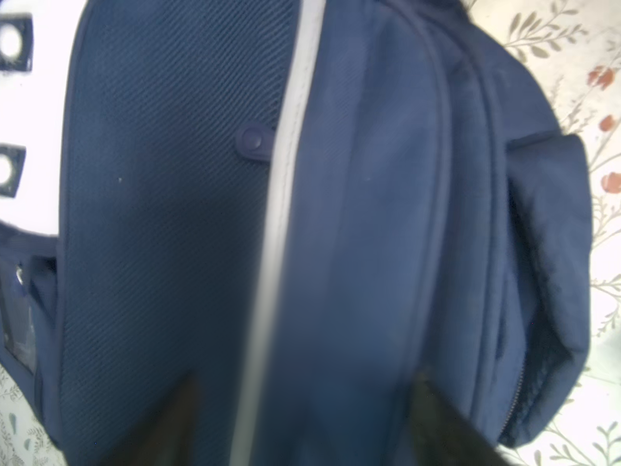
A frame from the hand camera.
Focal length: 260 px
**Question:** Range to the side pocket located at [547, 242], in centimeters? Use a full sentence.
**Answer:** The estimated depth of the side pocket located at [547, 242] from the camera is 11.6 centimetres.

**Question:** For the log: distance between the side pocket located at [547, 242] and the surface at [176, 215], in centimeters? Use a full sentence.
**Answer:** The 3D distance between the side pocket located at [547, 242] and the surface at [176, 215] comes to 15.7 centimetres.

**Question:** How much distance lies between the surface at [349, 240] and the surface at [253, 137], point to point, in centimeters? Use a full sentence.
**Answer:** The surface at [349, 240] and the surface at [253, 137] are 5.0 centimetres apart.

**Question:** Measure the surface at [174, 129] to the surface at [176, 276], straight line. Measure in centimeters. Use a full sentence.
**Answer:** The surface at [176, 276] lies at a distance from the surface at [174, 129] of about 5.6 centimetres.

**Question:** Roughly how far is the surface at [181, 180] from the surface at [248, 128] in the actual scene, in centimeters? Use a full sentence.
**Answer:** The surface at [248, 128] lies at a distance from the surface at [181, 180] of about 3.5 centimetres.

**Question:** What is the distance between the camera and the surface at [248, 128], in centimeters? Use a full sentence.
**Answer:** In camera coordinates, the surface at [248, 128] has a depth of 9.5 centimetres.

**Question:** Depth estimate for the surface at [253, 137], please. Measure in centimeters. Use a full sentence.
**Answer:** In this image, the depth of the surface at [253, 137] is roughly 9.5 centimetres.

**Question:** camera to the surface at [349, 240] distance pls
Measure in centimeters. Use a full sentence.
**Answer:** The photo places the surface at [349, 240] at a depth of 9.1 centimetres.

